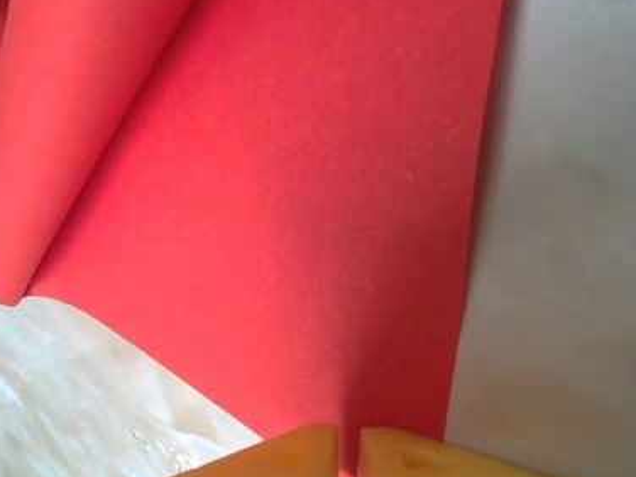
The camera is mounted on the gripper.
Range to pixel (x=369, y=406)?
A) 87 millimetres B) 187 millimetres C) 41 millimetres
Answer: A)
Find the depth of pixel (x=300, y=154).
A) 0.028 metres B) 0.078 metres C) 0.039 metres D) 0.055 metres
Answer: B)
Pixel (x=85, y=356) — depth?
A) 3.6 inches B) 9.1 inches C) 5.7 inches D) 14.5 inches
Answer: C)
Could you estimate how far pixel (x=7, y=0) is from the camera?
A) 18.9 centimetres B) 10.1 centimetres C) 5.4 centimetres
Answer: B)
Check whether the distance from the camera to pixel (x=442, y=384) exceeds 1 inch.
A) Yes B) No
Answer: A)
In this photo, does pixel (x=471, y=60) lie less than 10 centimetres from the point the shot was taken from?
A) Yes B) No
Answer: A)
